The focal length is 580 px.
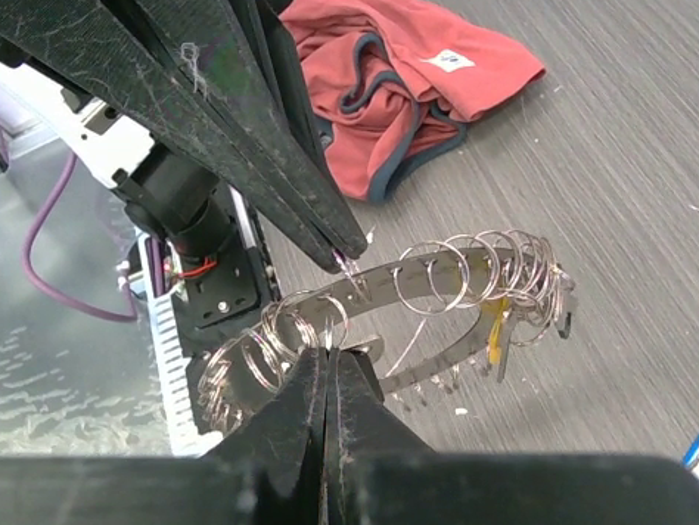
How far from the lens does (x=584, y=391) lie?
1.489 feet

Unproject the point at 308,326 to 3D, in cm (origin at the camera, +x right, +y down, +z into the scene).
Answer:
(-1.3, 2.0, 17.8)

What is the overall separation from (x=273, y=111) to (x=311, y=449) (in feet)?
0.280

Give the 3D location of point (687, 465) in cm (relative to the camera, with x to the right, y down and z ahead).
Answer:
(24.2, 14.5, 41.0)

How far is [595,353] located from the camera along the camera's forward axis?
46.6 centimetres

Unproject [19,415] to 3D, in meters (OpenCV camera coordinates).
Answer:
(-0.333, 0.154, 0.566)

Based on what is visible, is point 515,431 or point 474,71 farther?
point 474,71

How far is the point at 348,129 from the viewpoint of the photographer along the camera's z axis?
1.966ft

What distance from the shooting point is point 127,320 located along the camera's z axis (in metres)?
0.588

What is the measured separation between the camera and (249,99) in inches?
5.32

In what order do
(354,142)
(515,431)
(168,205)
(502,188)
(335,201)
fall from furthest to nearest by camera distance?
(354,142)
(502,188)
(168,205)
(515,431)
(335,201)

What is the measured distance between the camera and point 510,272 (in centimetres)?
19.4

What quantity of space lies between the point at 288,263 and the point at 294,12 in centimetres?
27.9

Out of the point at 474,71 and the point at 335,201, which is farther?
the point at 474,71

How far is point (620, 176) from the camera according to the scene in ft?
1.749

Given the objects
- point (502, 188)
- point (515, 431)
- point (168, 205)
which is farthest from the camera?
point (502, 188)

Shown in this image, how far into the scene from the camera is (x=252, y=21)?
159 mm

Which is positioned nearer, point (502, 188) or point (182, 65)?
point (182, 65)

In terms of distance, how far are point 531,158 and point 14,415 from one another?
1.884ft

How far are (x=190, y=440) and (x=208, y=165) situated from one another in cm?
42.6

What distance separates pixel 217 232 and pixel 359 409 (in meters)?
0.489

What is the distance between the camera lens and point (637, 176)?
0.529 m

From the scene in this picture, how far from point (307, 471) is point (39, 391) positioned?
601 mm
